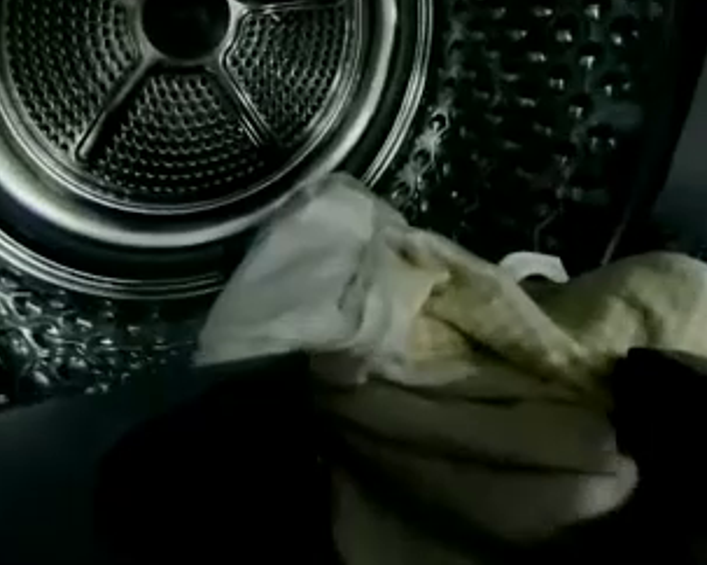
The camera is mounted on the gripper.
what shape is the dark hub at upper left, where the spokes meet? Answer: round
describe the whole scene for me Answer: The view is inside a dark metal drum, like that of a washer or dryer, with a perforated, spoked back plate. Crumpled white and beige fabric sits in front of it. Dark gripper parts show along the lower edge on both sides.
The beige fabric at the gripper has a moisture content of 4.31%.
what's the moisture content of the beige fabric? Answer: The beige fabric's moisture content is 4.31%.
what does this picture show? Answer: It shows crumpled pale fabric between dark gripper parts inside a metal laundry machine drum.
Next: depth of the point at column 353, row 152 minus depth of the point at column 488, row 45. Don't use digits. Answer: twelve centimetres
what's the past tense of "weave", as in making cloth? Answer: wove
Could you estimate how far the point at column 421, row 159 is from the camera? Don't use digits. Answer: forty-four centimetres
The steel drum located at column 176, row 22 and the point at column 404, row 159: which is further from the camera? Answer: the point at column 404, row 159
